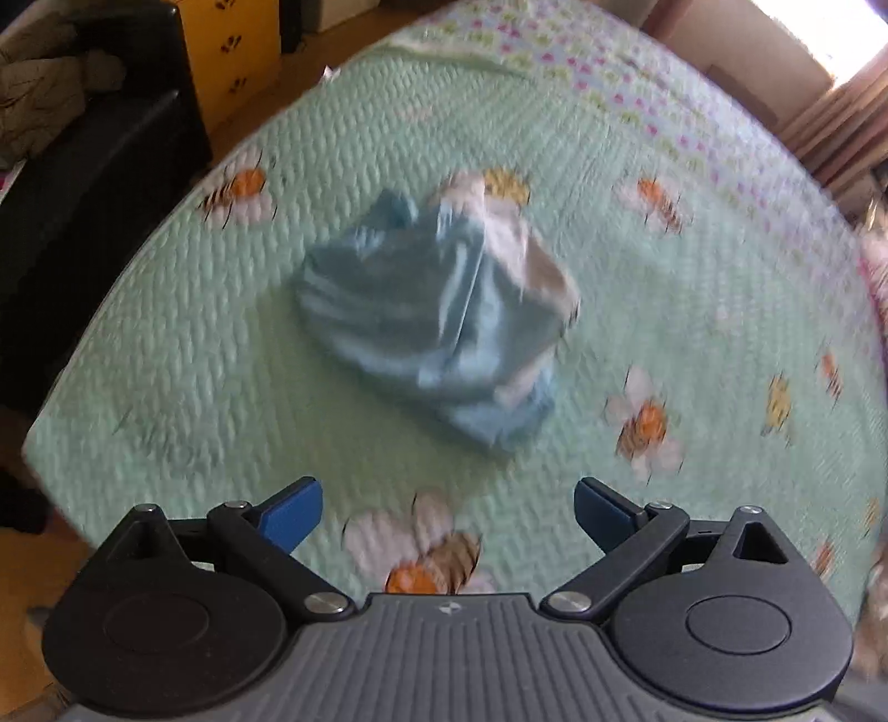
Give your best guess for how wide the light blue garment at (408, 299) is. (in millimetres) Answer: roughly 174mm
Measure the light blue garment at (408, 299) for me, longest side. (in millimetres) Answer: roughly 283mm
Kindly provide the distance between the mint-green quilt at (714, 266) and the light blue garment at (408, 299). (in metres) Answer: roughly 0.550m
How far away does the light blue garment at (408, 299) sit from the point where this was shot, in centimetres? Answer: roughly 39.6cm
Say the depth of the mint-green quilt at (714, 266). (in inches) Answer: roughly 23.4in
